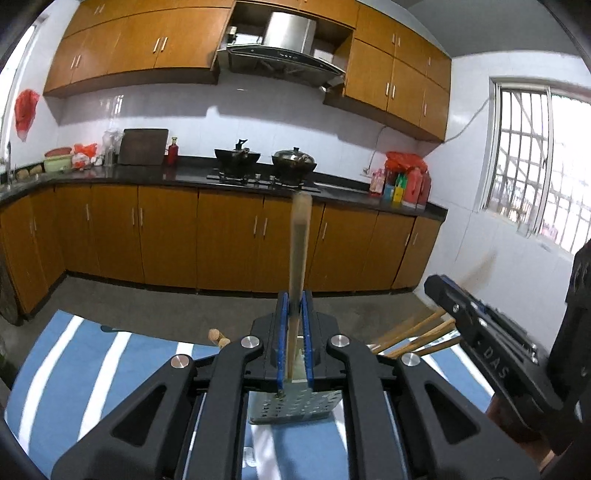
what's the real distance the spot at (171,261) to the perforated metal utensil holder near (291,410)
~129.5 cm
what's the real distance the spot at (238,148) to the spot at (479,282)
~200.6 cm
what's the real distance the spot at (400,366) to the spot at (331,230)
~143.3 cm
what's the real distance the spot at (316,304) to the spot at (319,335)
~159.2 cm
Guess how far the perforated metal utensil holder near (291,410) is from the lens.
~24.4 cm
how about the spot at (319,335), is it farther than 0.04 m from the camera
yes
